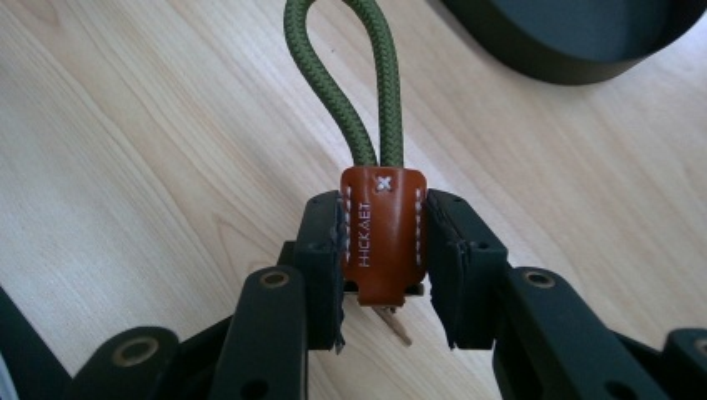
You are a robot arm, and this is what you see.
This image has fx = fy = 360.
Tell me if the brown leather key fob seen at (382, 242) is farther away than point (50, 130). no
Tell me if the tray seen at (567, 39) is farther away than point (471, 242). yes
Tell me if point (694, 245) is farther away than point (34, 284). yes
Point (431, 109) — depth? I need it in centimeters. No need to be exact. ~21 cm
